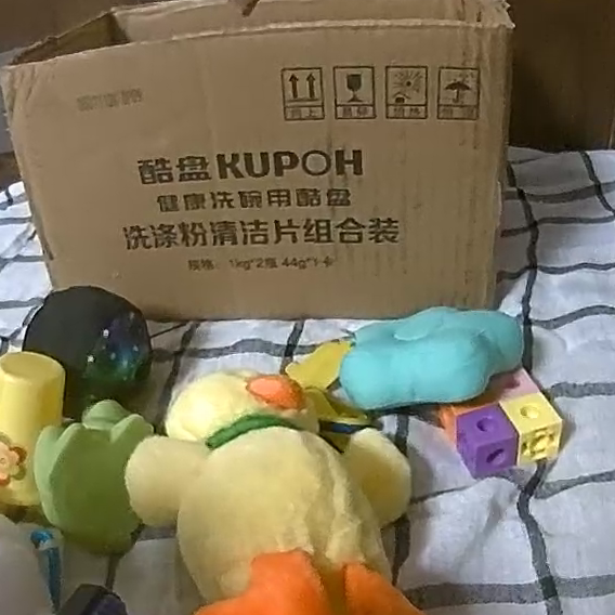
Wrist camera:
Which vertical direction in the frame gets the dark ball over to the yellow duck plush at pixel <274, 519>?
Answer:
Down.
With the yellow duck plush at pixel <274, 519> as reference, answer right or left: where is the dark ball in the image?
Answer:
Left.
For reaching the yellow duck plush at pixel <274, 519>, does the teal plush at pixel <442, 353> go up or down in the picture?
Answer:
Down.
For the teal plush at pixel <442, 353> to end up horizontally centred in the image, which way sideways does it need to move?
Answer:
Left.
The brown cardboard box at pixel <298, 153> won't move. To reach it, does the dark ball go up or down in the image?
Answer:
Up.
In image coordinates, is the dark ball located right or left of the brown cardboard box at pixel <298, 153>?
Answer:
Left.
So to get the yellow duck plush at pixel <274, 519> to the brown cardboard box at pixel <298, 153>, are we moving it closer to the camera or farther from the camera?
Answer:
Farther.
